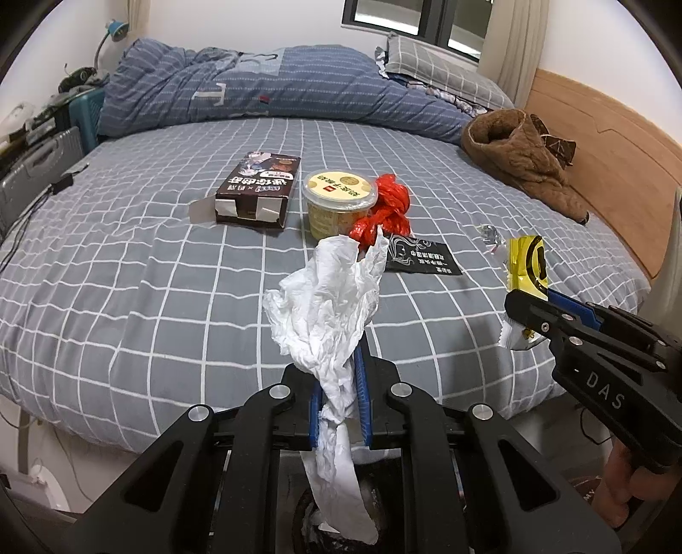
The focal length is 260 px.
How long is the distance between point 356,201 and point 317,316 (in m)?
0.206

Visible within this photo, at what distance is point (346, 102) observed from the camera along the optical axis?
0.751 m

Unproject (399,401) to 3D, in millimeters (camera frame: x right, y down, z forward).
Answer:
(18, 36, 71)

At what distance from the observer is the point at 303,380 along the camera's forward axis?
0.081 m

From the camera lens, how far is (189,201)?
0.337 meters

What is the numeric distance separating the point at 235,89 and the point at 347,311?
0.935 meters

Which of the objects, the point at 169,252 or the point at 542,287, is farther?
the point at 169,252

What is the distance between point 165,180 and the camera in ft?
1.251

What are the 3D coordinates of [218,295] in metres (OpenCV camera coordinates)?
(-0.113, 0.015, 0.229)

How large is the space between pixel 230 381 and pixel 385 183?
0.297m

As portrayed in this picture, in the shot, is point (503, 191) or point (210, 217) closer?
point (210, 217)

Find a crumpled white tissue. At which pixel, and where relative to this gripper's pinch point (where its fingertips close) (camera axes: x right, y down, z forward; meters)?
(328,307), offset (-0.003, -0.026, -0.046)

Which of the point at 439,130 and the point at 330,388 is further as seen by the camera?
the point at 439,130

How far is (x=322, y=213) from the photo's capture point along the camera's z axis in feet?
0.900

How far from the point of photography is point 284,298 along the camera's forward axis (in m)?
0.089

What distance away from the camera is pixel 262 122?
2.394 feet

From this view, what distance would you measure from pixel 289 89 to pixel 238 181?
64.2cm

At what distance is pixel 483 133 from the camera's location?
25.12 inches
